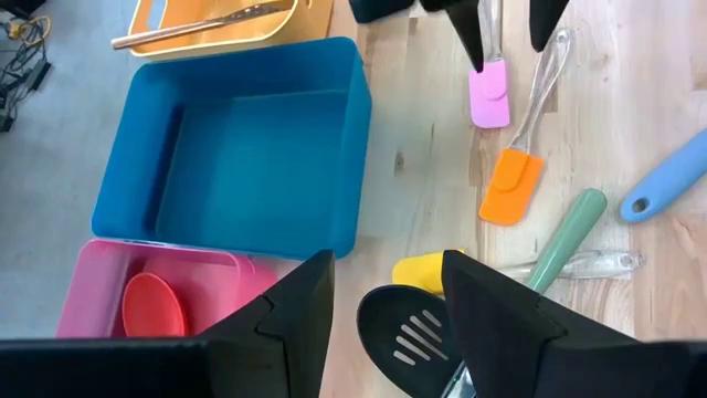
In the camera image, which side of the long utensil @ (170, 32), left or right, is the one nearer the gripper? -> right
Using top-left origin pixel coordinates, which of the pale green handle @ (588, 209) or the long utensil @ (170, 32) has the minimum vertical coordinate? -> the long utensil
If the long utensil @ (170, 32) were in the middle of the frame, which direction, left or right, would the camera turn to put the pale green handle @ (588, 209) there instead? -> right
